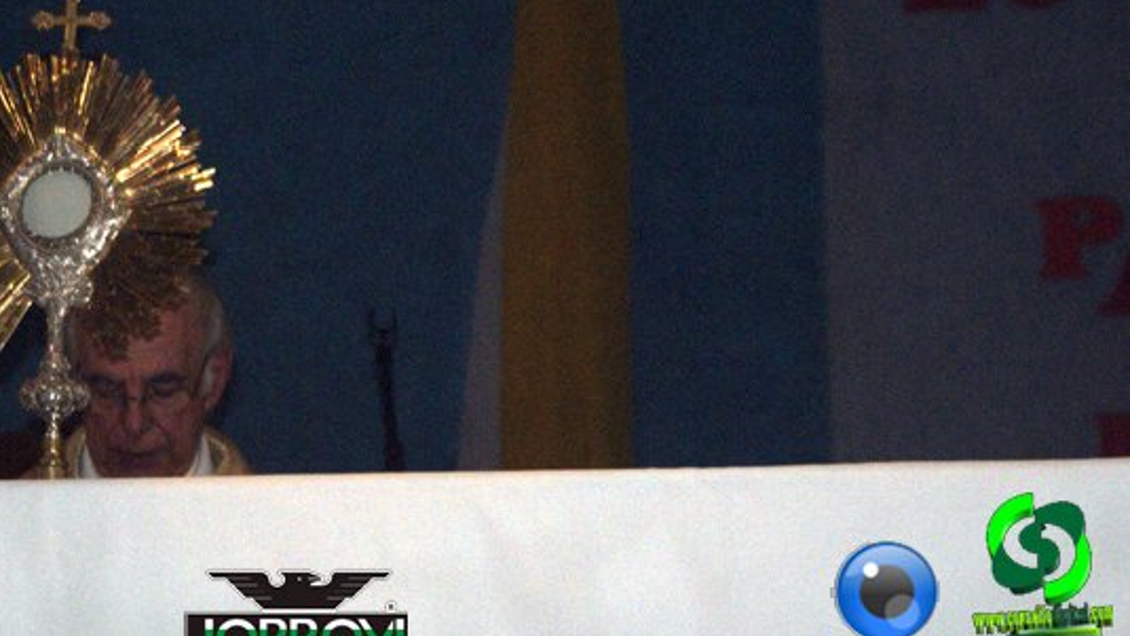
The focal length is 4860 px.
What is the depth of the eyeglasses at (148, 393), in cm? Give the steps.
Edge pixels: (88, 393), (199, 390)
Physical size: about 12.4 cm
Size in pixels = sqrt((199 - 88)^2 + (393 - 390)^2) = 111 px
Distance = focal length * physical size / size in pixels = 4860 * 12.4 / 111 = 542.9 cm
